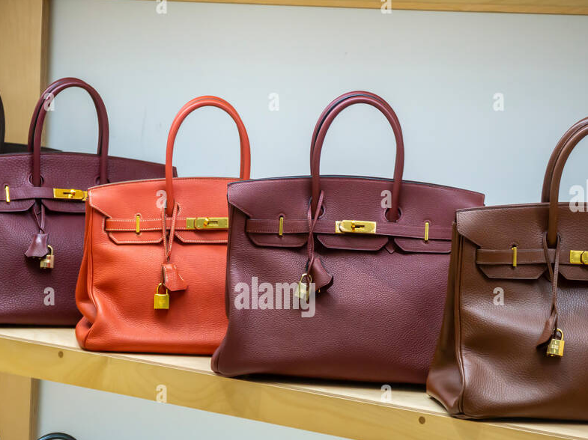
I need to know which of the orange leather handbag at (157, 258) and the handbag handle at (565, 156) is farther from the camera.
the orange leather handbag
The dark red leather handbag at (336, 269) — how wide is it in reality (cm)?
34.5cm
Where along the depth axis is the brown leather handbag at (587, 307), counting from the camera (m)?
1.314m
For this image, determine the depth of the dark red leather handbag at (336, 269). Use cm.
142.2cm
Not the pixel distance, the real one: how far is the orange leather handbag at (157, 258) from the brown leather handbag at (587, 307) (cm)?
58.7cm
